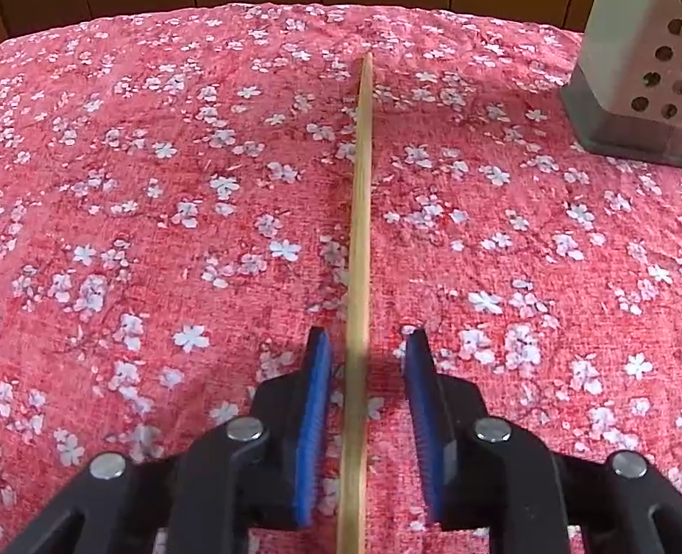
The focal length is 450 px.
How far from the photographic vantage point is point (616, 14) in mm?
142

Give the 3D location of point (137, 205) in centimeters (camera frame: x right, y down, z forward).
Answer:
(-8.1, -2.7, 16.5)

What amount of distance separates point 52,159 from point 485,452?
218mm

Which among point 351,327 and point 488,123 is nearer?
point 351,327

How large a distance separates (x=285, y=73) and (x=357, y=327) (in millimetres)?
148

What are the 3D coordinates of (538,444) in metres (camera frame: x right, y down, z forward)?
(0.035, 0.031, 0.073)

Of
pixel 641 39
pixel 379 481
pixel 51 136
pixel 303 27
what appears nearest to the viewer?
pixel 379 481

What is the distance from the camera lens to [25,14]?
1057 mm

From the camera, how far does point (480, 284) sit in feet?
0.476

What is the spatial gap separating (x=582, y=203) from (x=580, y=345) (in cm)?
6.7

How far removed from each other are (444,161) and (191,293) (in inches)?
4.40

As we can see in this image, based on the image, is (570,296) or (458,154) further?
(458,154)

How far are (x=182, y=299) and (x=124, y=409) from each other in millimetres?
41

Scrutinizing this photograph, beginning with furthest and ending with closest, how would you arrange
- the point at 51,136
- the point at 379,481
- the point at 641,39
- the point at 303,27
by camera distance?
the point at 303,27 > the point at 51,136 > the point at 641,39 > the point at 379,481

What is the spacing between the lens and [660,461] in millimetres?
106

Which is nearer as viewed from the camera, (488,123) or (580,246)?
(580,246)

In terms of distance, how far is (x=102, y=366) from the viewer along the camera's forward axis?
0.127 meters

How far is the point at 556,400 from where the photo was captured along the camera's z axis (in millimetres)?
121

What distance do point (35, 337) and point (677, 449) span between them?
0.217 metres

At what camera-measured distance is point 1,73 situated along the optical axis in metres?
0.241

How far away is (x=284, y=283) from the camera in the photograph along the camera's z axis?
146mm

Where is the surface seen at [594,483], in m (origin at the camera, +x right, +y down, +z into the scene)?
(0.045, 0.039, 0.067)

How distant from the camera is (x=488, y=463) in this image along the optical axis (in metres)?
0.072
